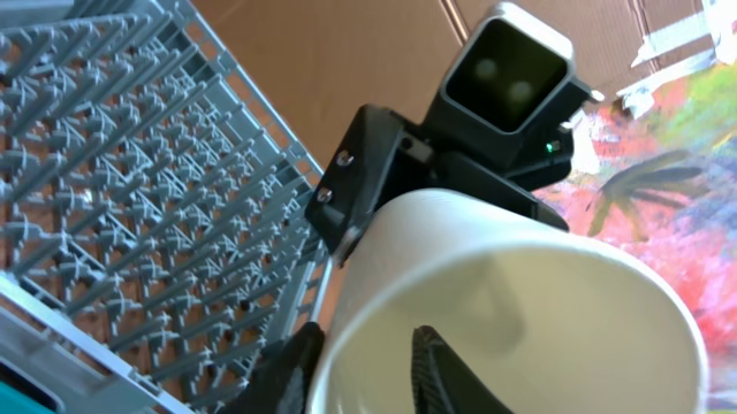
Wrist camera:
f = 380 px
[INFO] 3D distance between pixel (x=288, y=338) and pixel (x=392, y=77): 23.9 in
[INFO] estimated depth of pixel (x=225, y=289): 19.0 in
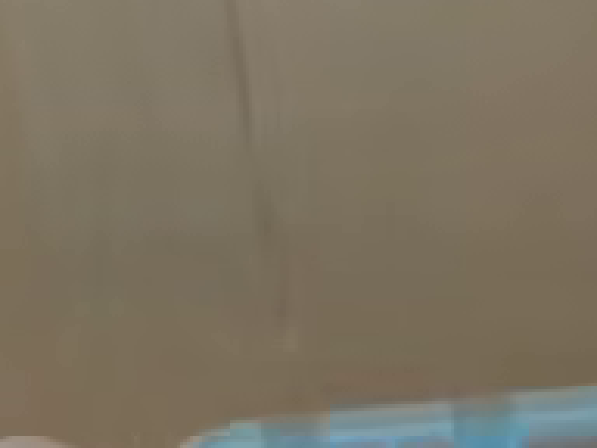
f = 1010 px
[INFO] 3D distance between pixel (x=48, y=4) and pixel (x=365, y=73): 8.1 in
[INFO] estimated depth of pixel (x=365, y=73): 23.6 in
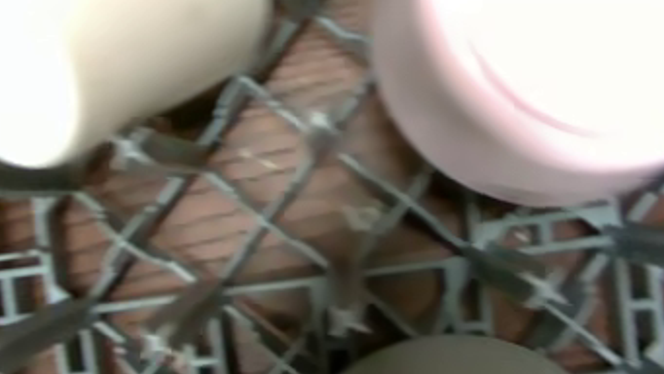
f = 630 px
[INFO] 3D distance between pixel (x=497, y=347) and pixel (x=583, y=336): 2.2 in
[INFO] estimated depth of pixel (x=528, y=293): 6.9 in
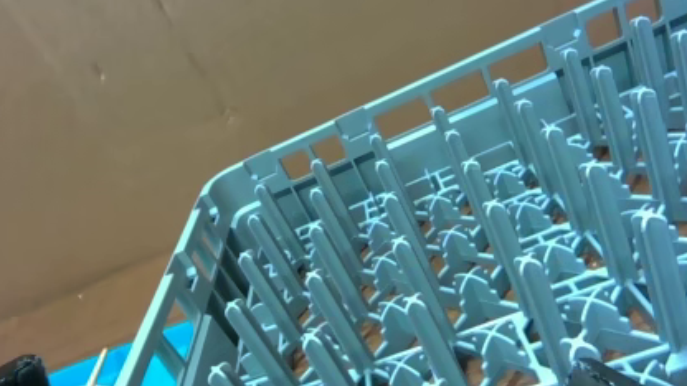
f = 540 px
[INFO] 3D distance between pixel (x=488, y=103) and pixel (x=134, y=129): 15.1 in
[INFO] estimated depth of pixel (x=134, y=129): 23.5 in
